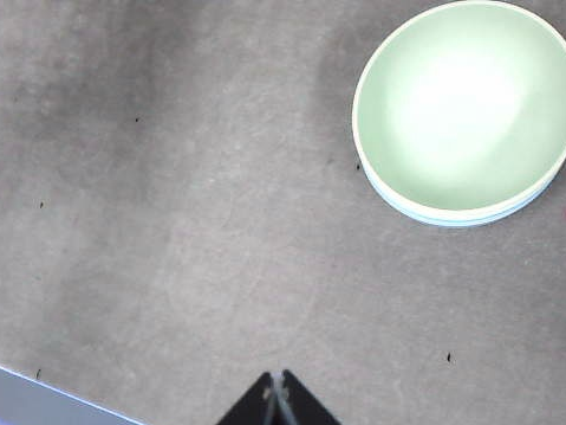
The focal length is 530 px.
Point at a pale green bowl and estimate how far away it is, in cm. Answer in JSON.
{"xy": [469, 103], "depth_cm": 40.8}
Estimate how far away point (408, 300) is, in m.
0.401
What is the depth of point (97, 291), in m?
0.474
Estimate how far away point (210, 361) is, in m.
0.434
